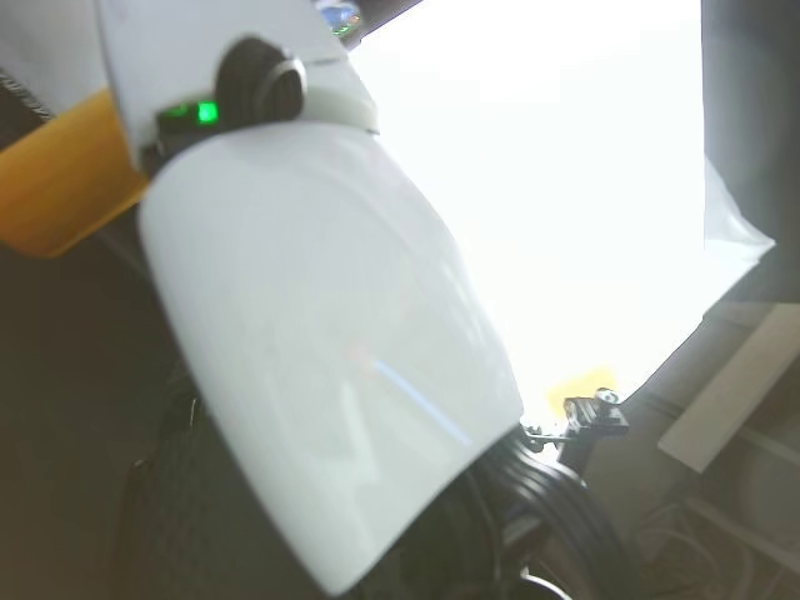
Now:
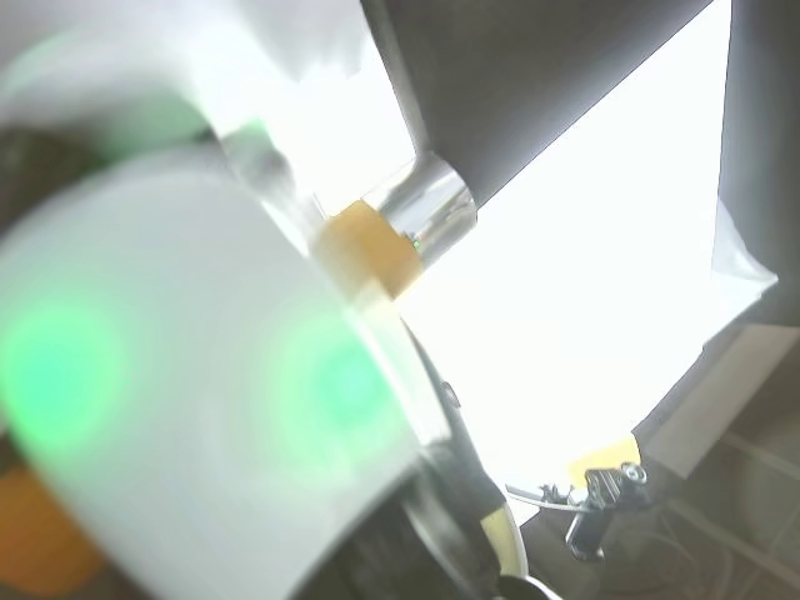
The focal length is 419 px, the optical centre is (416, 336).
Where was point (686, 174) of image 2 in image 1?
[669, 129]
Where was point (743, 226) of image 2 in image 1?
[734, 189]
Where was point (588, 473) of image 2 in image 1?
[566, 401]
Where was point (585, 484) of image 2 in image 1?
[564, 414]
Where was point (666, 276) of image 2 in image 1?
[656, 236]
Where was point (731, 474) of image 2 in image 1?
[750, 470]
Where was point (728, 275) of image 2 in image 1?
[722, 239]
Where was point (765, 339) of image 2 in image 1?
[781, 332]
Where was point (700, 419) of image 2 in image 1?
[715, 413]
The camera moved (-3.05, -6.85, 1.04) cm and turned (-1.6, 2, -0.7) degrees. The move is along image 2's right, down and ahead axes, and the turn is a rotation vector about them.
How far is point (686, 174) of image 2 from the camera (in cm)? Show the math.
Match in image 1: (669, 129)
Lens distortion: too large to triangulate
Depth ≈ 48.9 cm
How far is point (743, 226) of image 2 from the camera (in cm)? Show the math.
Match in image 1: (734, 189)
Lens distortion: too large to triangulate
Depth ≈ 61.1 cm
